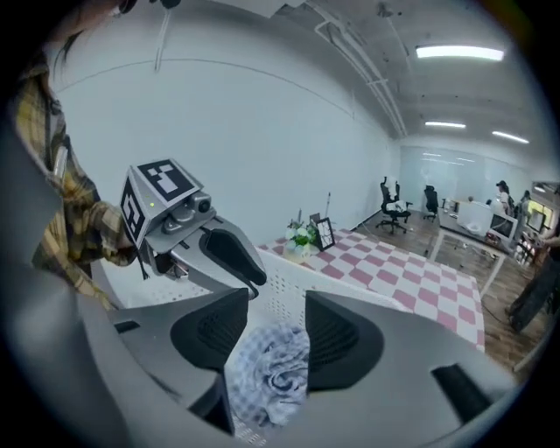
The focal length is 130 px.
In the comparison between the spot at 336,270 and the spot at 293,136, the closer to the camera is the spot at 336,270.
In the comparison between the spot at 318,195 and the spot at 224,155, the closer to the camera is the spot at 224,155.
In the comparison between the spot at 318,205 and the spot at 292,102, the closer to the camera is the spot at 292,102.
Relative to the camera, the spot at 263,171 sits at a depth of 1056 millimeters.
The distance from the spot at 263,171 to the spot at 318,205 is 842 millimeters.
